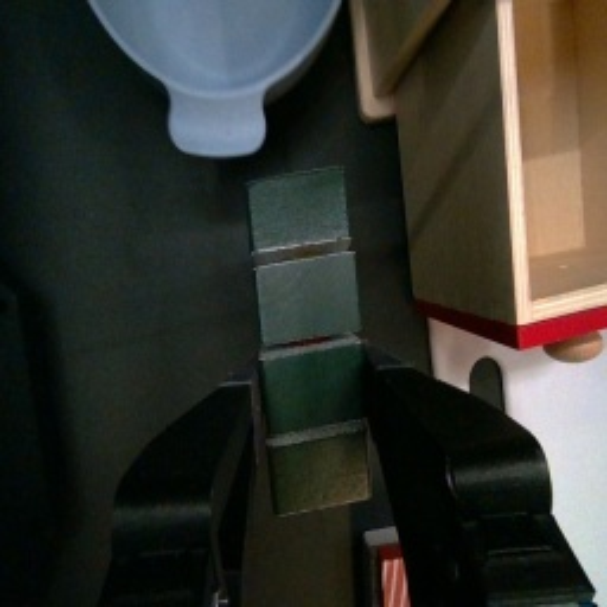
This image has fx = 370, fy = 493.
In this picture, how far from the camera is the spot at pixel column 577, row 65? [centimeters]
Roughly 19 centimeters.
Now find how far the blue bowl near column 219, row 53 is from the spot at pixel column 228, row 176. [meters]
They're about 0.05 meters apart.
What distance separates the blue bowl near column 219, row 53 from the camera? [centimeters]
The depth is 19 centimeters.
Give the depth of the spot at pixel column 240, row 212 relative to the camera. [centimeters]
20 centimeters, roughly.
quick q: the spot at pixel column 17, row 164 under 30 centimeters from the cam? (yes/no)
yes
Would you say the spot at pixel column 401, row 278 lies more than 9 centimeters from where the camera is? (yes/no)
yes
